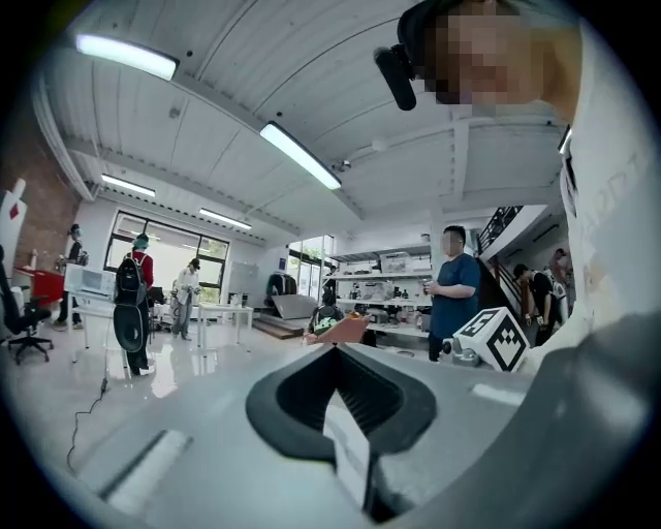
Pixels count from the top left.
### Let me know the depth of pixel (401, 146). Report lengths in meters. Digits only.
1.58

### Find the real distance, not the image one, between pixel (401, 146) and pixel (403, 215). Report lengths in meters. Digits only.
1.43

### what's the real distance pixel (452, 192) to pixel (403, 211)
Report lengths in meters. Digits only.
0.99

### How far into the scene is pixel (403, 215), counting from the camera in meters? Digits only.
2.80

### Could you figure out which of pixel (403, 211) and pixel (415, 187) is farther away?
pixel (403, 211)

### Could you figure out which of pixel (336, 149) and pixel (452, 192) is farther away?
pixel (452, 192)

